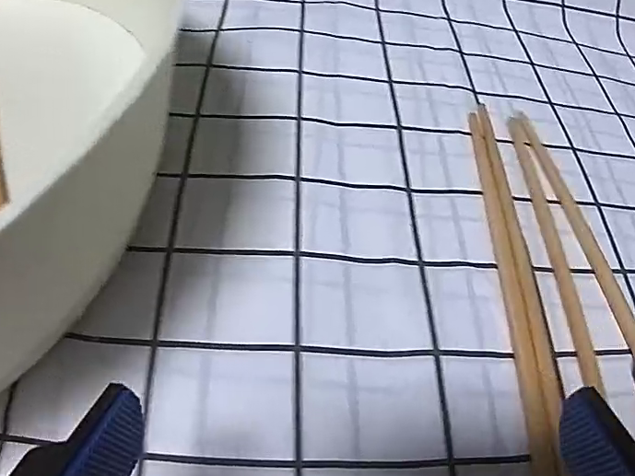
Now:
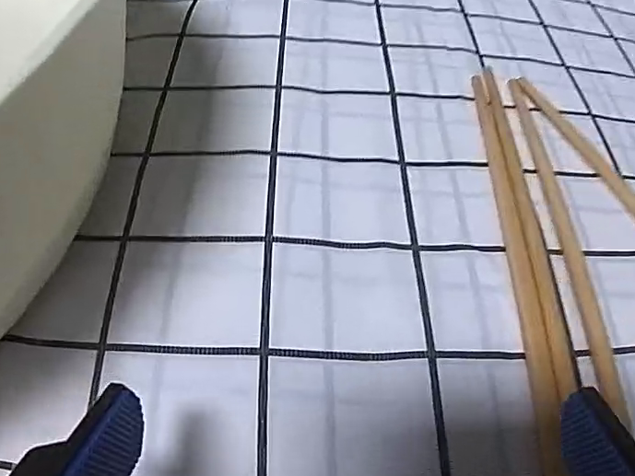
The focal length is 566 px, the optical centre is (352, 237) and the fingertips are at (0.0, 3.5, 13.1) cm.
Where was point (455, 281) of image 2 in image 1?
[455, 292]
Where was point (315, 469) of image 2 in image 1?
[343, 445]
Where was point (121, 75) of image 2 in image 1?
[170, 107]
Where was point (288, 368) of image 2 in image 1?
[318, 363]
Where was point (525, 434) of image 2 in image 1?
[515, 420]
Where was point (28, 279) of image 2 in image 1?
[93, 284]
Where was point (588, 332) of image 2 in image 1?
[574, 337]
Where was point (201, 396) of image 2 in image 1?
[244, 385]
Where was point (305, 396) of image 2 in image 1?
[332, 386]
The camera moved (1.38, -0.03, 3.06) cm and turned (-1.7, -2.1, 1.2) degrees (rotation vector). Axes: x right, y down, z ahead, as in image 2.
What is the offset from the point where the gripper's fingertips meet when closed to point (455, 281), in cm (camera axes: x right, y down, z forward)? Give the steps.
In image 1: (455, 292)
Lens distortion: small
Corrected for the turn = (455, 292) rotated by (1.7, 2.1, -1.2) degrees = (477, 273)
Shift in x = 477 - 455 = 22 px
Pixels from centre = 477 - 352 = 125 px
Depth = (focal length * move right - pixels from centre * move ahead) / shift = (566 * 1.38 - 125 * 3.06) / 22 = (781.08 - 382.5) / 22 = 398.58 / 22 = 18.1 cm
Right of the camera = (x - centre x) * depth / focal length = (455 - 352) * 18.1 / 566 = 3.3 cm
Down from the camera = (y - centre y) * depth / focal length = (281 - 237) * 18.1 / 566 = 1.4 cm
Offset = (right, down, depth) - fingertips = (3.3, 1.4, 18.1) - (0.0, 3.5, 13.1) = (3.3, -2.1, 5.0) cm
Between the fingers? no
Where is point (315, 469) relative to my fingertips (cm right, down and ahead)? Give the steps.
In image 1: (343, 445)
Lens distortion: large, but it has little effect on this depth
Corrected for the turn = (343, 445) rotated by (1.7, 2.1, -1.2) degrees = (368, 426)
Shift in x = 368 - 315 = 53 px
Pixels from centre = 368 - 352 = 16 px
Depth = (focal length * move right - pixels from centre * move ahead) / shift = (566 * 1.38 - 16 * 3.06) / 53 = (781.08 - 48.96) / 53 = 732.12 / 53 = 13.8 cm
Right of the camera: about -0.9 cm
Down from the camera: about 6.0 cm
Offset = (right, down, depth) - fingertips = (-0.9, 6.0, 13.8) - (0.0, 3.5, 13.1) = (-0.9, 2.5, 0.7) cm
Between the fingers? no
